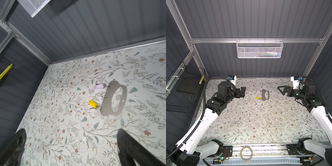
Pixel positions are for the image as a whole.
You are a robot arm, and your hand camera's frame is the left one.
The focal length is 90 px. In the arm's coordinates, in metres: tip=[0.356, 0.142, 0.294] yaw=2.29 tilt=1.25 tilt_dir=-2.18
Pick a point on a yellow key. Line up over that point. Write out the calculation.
Yellow key: at (93, 103)
Where the gripper would land: (130, 156)
Error right in the picture: about -0.083 m
Error up in the picture: about 0.177 m
Picture right, in the arm's axes = (cos(yaw), sin(yaw)) = (cos(2.29), sin(2.29)) = (-0.659, 0.752)
Picture up, in the arm's axes = (-sin(yaw), cos(yaw)) = (-0.752, -0.659)
Move = error right * picture right + error up * picture up = -0.083 * (-0.659, 0.752) + 0.177 * (-0.752, -0.659) = (-0.078, -0.179) m
Goal = tip + move = (0.356, 0.142) + (-0.078, -0.179) = (0.278, -0.037) m
Length of the move = sqrt((-0.078)^2 + (-0.179)^2) = 0.195 m
Lined up before the move (within 0.02 m)? 0.195 >= 0.02, so no
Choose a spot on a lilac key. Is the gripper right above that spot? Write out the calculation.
Lilac key: at (99, 86)
Where the gripper would land: (130, 156)
Error right in the picture: about -0.041 m
Error up in the picture: about 0.250 m
Picture right, in the arm's axes = (cos(yaw), sin(yaw)) = (cos(2.29), sin(2.29)) = (-0.659, 0.752)
Picture up, in the arm's axes = (-sin(yaw), cos(yaw)) = (-0.752, -0.659)
Move = error right * picture right + error up * picture up = -0.041 * (-0.659, 0.752) + 0.250 * (-0.752, -0.659) = (-0.161, -0.196) m
Goal = tip + move = (0.356, 0.142) + (-0.161, -0.196) = (0.195, -0.054) m
Length of the move = sqrt((-0.161)^2 + (-0.196)^2) = 0.254 m
Lined up (within 0.02 m)? 0.254 >= 0.02, so no
